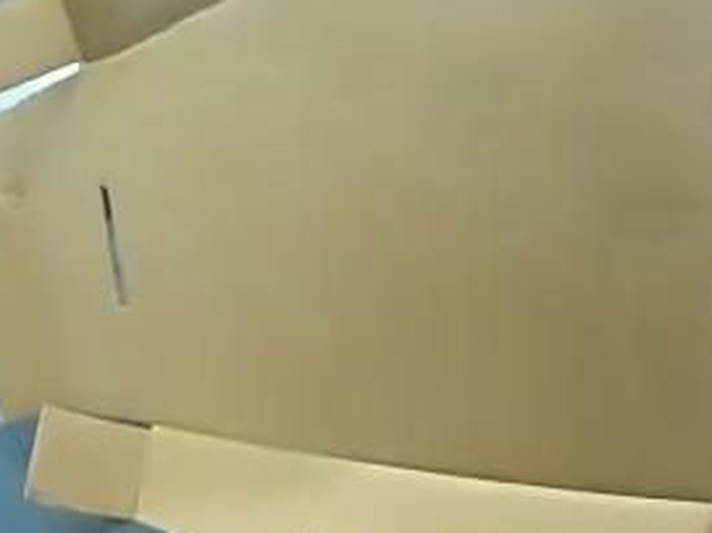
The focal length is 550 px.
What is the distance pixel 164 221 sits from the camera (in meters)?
0.164

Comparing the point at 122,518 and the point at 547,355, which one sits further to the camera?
the point at 122,518

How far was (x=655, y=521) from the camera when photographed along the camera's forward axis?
4.26 inches

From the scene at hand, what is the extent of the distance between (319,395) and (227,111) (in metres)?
0.083

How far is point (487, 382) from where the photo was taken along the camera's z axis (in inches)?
4.99

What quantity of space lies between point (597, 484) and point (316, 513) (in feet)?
0.268

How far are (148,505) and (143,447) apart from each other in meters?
0.023

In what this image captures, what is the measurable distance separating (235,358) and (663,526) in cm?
13.0

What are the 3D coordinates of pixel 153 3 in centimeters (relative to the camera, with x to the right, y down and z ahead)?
(-6.0, -8.5, 15.2)

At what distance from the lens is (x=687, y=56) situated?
92 millimetres

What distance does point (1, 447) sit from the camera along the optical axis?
241 mm

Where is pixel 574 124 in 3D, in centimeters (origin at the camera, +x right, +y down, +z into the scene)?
(4.5, -3.0, 10.6)

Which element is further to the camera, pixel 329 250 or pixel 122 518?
pixel 122 518

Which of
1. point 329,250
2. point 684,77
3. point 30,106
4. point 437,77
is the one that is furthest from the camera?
point 30,106

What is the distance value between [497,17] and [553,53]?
14 mm

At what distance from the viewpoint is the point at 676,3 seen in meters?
0.090

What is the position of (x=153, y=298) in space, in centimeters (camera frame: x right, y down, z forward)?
(-6.7, 0.9, 17.5)

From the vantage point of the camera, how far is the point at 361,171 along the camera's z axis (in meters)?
0.131

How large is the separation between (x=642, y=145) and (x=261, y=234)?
9.8 centimetres

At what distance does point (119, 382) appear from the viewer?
0.641ft

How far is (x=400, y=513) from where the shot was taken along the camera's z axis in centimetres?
14.1

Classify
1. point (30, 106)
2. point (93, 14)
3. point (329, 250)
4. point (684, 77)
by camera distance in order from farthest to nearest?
1. point (30, 106)
2. point (93, 14)
3. point (329, 250)
4. point (684, 77)
